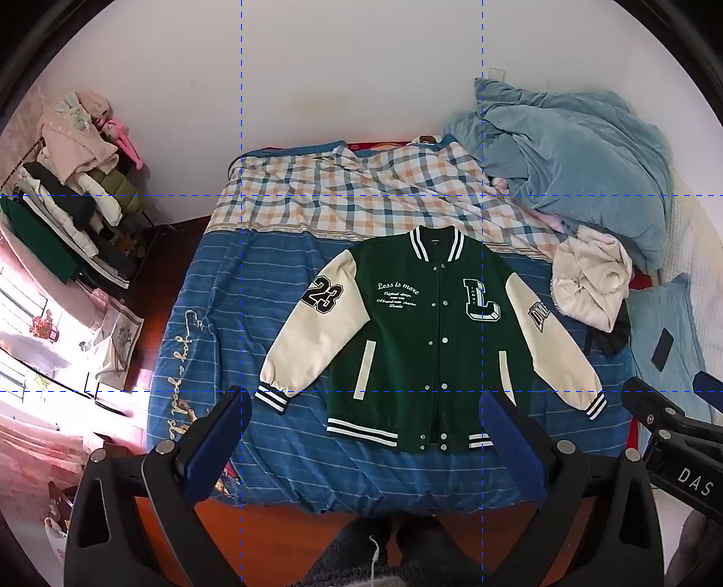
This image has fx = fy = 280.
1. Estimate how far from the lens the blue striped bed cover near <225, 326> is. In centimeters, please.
The blue striped bed cover near <225, 326> sits 74.9 centimeters from the camera.
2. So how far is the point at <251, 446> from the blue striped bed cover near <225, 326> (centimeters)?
The estimated distance from the blue striped bed cover near <225, 326> to the point at <251, 446> is 35.9 centimeters.
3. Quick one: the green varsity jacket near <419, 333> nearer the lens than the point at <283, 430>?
Nope.
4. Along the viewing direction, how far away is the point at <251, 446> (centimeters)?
Seen from the camera, the point at <251, 446> lies at a depth of 58.0 centimeters.
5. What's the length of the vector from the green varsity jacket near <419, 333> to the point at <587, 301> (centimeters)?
From the green varsity jacket near <419, 333> to the point at <587, 301> it is 53.4 centimeters.
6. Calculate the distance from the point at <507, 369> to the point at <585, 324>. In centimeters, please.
The actual distance between the point at <507, 369> and the point at <585, 324> is close to 33.9 centimeters.
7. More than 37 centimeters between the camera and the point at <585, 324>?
Yep.
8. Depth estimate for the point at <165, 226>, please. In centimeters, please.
From the viewpoint of this photo, the point at <165, 226> is 156.8 centimeters away.
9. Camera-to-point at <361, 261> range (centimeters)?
The point at <361, 261> is at a depth of 81.3 centimeters.
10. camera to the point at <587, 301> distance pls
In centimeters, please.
The point at <587, 301> appears at a camera distance of 62.7 centimeters.
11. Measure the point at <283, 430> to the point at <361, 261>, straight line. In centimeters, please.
The Euclidean distance from the point at <283, 430> to the point at <361, 261> measures 51.7 centimeters.
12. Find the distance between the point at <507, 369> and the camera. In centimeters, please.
From the lens, the point at <507, 369> is about 63.0 centimeters away.
